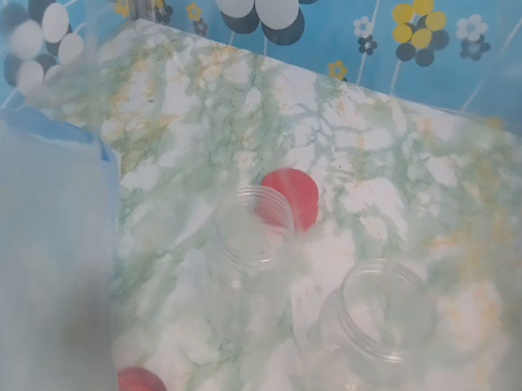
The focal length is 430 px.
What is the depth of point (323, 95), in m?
0.64
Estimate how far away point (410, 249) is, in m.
0.46
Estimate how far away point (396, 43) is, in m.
0.66
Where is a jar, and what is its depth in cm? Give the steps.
Location: (251, 225)
Edge pixels: (206, 256), (285, 264)
Size in the image = sqrt((285 - 206)^2 + (264 - 256)^2) = 79 px
Physical size: about 8.2 cm
Depth = focal length * physical size / size in the image = 430 * 8.2 / 79 = 44.6 cm
